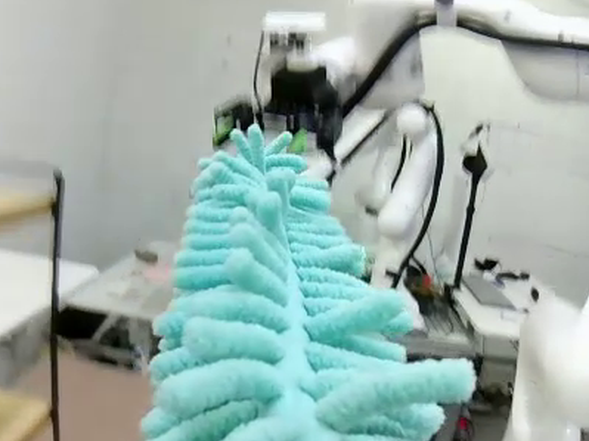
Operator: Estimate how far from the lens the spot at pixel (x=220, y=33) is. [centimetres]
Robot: 321.4 centimetres
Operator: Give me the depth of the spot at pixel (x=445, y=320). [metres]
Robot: 1.905 metres
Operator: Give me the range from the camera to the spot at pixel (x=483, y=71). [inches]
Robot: 127.0 inches
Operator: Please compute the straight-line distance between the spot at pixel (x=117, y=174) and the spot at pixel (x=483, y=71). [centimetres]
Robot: 246.6 centimetres
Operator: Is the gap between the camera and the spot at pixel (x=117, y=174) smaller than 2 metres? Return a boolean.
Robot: false
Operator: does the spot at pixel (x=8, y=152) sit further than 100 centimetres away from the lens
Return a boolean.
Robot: true
